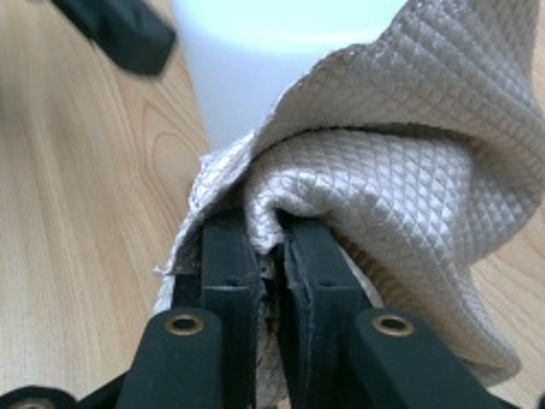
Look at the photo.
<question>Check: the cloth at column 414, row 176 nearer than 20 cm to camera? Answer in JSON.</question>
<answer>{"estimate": true}</answer>
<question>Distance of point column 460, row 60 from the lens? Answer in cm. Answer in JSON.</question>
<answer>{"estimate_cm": 8.7}</answer>
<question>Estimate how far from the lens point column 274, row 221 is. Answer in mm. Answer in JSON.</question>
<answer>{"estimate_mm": 95}</answer>
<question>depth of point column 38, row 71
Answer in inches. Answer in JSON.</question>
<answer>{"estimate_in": 12.3}</answer>
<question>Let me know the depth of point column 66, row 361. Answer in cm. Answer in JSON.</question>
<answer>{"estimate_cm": 18.8}</answer>
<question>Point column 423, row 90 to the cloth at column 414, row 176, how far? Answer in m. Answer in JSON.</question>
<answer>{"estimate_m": 0.016}</answer>
